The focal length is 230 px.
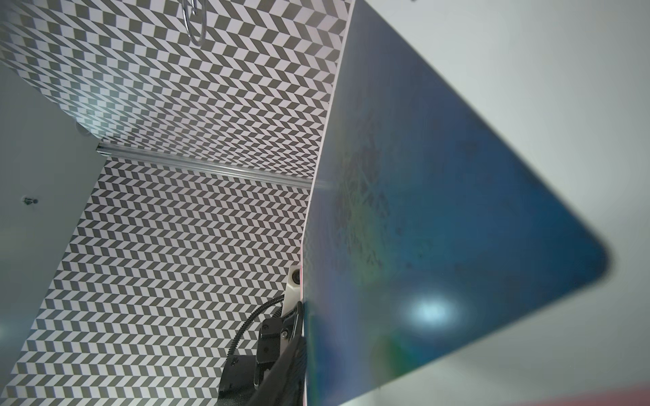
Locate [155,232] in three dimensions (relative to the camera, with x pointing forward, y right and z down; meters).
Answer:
(0.757, -0.579, 0.081)

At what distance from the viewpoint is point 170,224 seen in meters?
0.77

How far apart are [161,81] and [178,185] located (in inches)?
15.50

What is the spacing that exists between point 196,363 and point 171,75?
0.74 meters

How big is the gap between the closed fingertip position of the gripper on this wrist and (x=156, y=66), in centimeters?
60.8

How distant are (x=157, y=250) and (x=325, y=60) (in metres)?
0.75

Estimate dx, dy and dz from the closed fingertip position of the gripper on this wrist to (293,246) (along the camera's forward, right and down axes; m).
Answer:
(0.774, -0.137, 0.090)

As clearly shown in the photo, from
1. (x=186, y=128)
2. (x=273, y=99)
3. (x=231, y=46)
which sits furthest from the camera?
(x=186, y=128)

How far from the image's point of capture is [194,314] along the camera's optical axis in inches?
28.47

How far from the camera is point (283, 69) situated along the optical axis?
0.46 m

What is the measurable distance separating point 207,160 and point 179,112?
0.838ft

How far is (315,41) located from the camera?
39.9 cm

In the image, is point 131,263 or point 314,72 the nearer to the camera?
point 314,72

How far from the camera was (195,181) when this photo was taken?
828 millimetres

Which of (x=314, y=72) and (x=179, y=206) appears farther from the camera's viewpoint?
(x=179, y=206)

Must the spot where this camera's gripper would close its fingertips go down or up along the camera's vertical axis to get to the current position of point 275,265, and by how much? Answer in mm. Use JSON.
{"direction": "down", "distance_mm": 149}

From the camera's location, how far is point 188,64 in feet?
1.51

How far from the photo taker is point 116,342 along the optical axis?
65.5 centimetres

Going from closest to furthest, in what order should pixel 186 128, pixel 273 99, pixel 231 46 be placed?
pixel 231 46, pixel 273 99, pixel 186 128

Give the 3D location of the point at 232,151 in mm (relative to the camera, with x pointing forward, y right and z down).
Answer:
(771, -329, -175)

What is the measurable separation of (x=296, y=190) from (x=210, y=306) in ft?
1.58

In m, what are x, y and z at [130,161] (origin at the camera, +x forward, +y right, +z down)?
(0.789, -0.693, -0.146)

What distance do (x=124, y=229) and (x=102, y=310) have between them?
226 millimetres

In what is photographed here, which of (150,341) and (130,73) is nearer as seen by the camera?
(130,73)

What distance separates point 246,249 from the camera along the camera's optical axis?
0.82 m

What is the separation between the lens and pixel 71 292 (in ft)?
2.17
